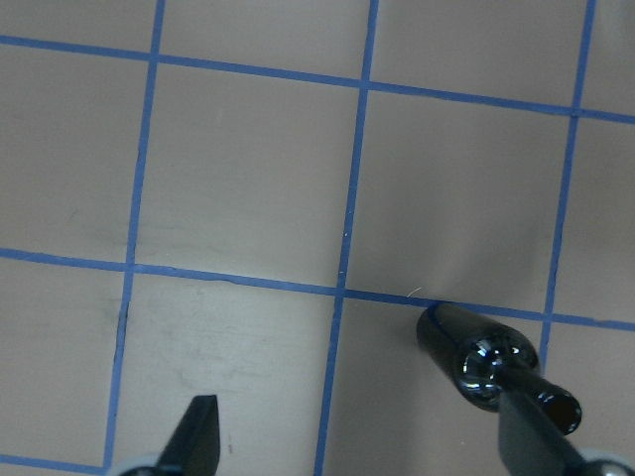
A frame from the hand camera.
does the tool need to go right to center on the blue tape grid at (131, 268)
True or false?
False.
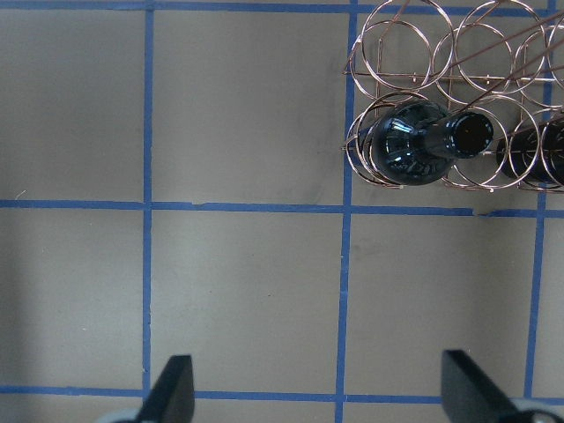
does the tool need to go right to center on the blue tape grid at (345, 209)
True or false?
True.
